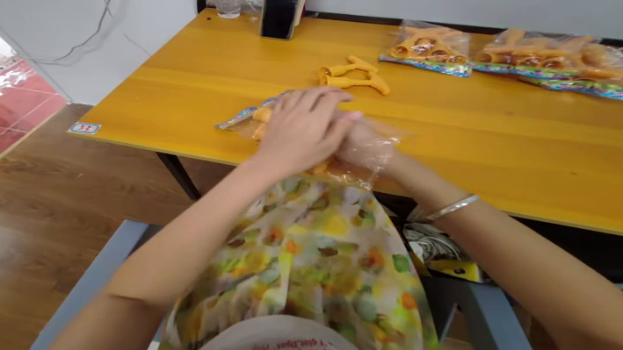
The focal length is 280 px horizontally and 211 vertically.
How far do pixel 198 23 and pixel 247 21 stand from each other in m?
0.12

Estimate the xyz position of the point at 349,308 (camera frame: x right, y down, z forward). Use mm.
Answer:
(45, 231, 450)

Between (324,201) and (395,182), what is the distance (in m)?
0.19

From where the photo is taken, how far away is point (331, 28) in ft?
2.02

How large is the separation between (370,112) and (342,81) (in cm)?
9.4

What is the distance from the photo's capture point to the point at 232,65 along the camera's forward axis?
0.48 m

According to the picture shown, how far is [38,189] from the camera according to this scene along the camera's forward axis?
97.0 centimetres

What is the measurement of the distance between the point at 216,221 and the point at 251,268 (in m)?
0.23

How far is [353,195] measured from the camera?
516mm

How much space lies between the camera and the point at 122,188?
1.02 meters

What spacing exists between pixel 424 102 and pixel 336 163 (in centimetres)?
23.7

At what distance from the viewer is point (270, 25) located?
1.683 feet

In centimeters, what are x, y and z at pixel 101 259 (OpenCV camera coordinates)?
(-28.6, 15.4, 37.1)

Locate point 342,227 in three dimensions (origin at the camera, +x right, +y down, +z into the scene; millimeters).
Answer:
(45, 107, 493)

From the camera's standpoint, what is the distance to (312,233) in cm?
48.2

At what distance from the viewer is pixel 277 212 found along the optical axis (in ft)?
1.77

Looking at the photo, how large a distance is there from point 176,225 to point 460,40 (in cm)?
73.0

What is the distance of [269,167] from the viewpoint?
10.81 inches
